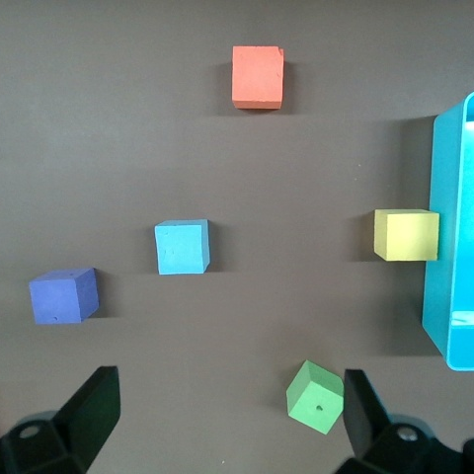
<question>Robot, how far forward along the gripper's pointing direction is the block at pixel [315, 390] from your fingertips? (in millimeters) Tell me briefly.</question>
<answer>Looks like 325 mm.</answer>
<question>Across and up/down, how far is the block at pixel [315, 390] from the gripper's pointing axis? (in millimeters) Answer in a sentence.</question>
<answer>It's 88 mm to the right and 182 mm down in the gripper's frame.</answer>
